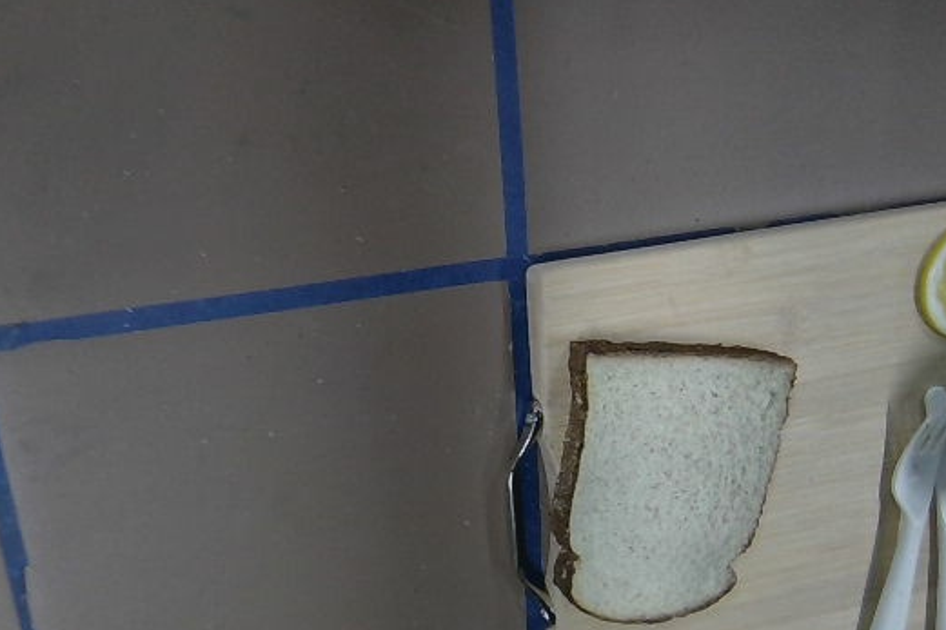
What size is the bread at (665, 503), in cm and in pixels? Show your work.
Real size ≈ 13.6 cm
Opposite edges: (652, 621), (684, 345)
Size in pixels = sqrt((684 - 652)^2 + (621 - 345)^2) = 278 px
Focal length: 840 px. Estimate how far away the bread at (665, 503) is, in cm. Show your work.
Depth = focal length * real size / size in pixels = 840 * 13.6 / 278 = 41.1 cm
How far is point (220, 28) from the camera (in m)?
0.330
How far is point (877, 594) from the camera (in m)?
0.446
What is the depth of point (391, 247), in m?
0.365
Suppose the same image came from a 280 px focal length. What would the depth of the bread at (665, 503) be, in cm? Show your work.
Depth = focal length * real size / size in pixels = 280 * 13.6 / 278 = 13.7 cm
